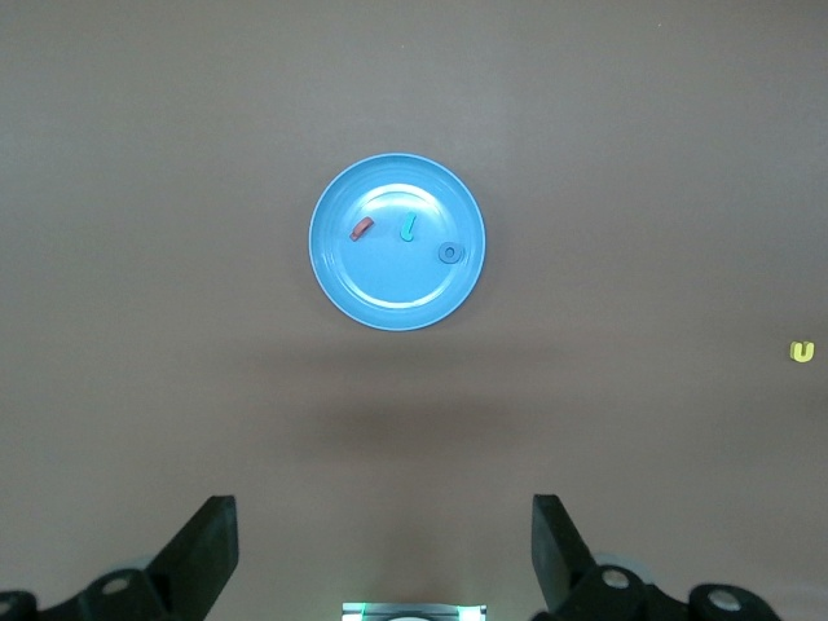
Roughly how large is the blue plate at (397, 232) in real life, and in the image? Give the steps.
Actual size ≈ 19.7 cm
Opposite edges: (397, 154), (397, 330)
Apparent size = 330 - 154 = 176 px
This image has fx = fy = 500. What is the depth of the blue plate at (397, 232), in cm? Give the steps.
Depth = focal length * actual size / apparent size = 500 * 19.7 / 176 = 56.0 cm
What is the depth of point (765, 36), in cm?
54.4
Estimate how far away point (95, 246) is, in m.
0.586
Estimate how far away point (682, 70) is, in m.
0.551
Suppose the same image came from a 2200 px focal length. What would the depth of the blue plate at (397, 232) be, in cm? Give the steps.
Depth = focal length * actual size / apparent size = 2200 * 19.7 / 176 = 246.2 cm
